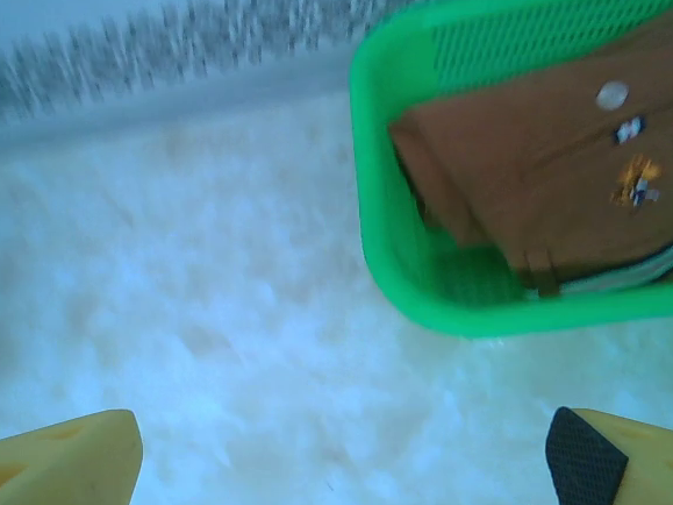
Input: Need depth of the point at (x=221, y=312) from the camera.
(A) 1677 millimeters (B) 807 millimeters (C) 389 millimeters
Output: C
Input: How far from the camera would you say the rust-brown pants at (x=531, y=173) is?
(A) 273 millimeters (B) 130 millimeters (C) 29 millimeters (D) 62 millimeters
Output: A
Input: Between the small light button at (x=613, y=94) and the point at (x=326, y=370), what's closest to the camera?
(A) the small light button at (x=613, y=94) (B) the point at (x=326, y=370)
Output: A
